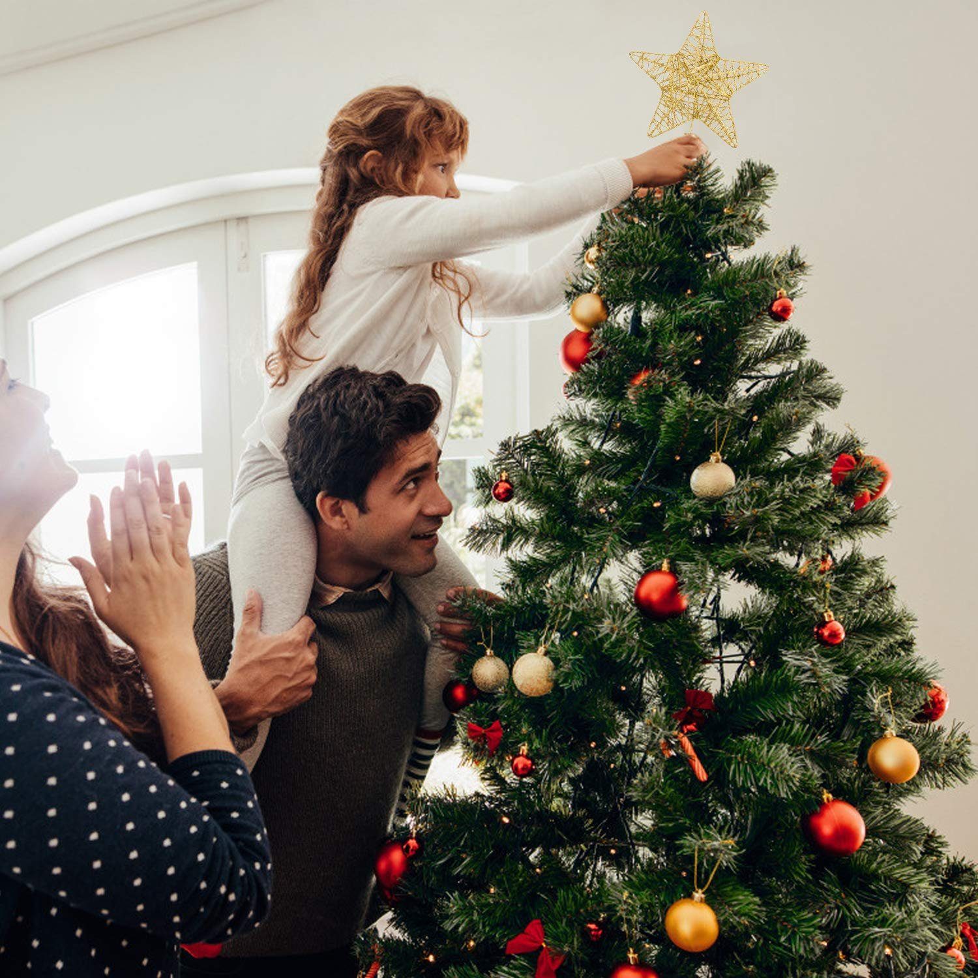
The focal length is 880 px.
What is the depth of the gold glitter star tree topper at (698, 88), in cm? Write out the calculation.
Edges: (636, 66), (767, 66)
True size ~ 18.8 cm
Apparent size = 767 - 636 = 131 px
Distance from the camera = focal length * true size / apparent size = 880 * 18.8 / 131 = 126.3 cm
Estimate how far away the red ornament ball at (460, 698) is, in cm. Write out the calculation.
Edges: (445, 707), (471, 683)
True size ~ 4.9 cm
Apparent size = sqrt((471 - 445)**2 + (707 - 683)**2) = 35 px
Distance from the camera = focal length * true size / apparent size = 880 * 4.9 / 35 = 123.2 cm
